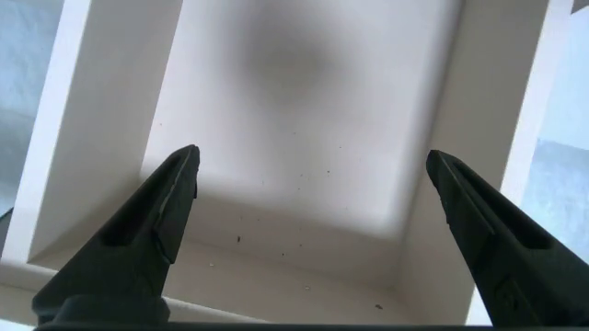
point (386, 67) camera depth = 355 mm
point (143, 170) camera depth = 348 mm
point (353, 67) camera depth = 356 mm
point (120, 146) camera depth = 299 mm
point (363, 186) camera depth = 362 mm
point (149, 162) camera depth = 347 mm
